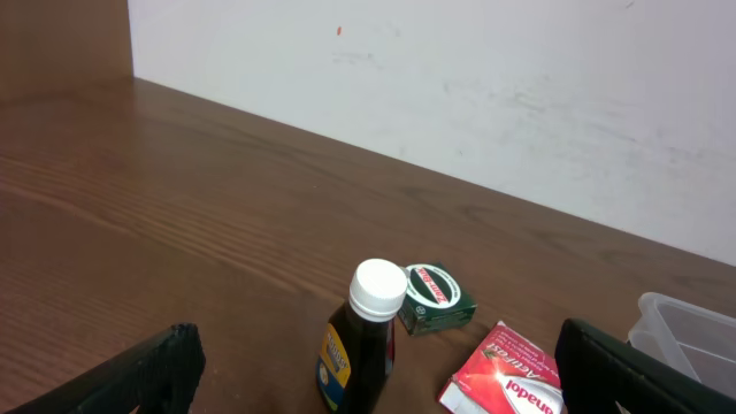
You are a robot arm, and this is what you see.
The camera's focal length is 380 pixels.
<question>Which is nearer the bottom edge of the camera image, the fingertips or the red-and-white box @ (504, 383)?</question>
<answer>The red-and-white box @ (504, 383)</answer>
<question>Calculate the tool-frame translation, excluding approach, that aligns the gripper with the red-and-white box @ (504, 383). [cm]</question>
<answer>9.2 centimeters right / 14.8 centimeters down</answer>
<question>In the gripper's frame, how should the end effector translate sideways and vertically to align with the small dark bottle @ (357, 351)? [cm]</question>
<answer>0.7 centimeters left / 9.1 centimeters down</answer>
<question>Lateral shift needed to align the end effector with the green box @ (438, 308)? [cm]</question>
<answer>5.8 centimeters right</answer>
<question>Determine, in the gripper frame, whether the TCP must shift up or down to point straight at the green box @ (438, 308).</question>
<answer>Down</answer>
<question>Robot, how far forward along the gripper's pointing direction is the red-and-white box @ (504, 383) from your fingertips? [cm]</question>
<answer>About 10.6 centimeters</answer>
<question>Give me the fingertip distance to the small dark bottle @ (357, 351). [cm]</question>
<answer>About 12.2 centimeters</answer>
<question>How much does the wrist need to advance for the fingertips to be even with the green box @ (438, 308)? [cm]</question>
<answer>About 17.4 centimeters</answer>
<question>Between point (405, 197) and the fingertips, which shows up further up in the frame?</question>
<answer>Point (405, 197)</answer>
